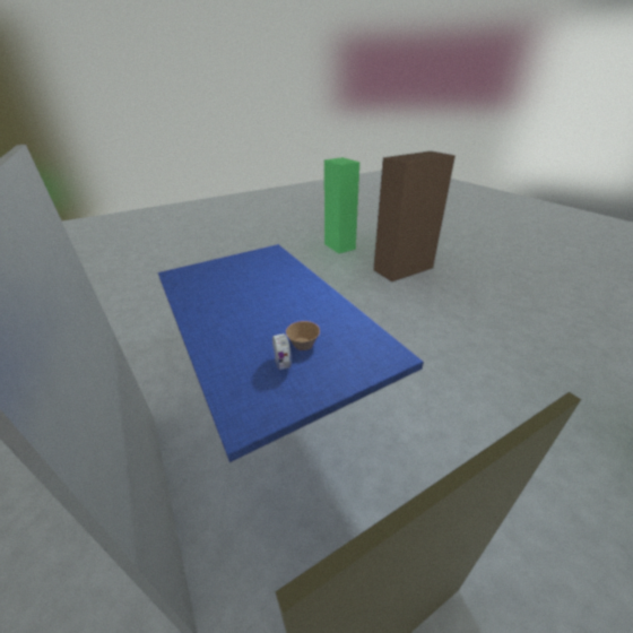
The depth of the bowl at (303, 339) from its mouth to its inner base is 41 mm.
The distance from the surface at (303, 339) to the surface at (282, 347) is 143 mm.
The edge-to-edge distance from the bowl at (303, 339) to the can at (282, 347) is 11 mm.
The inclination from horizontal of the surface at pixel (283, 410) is 0°.
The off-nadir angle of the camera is 55°.
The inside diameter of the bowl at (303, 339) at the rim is 89 mm.
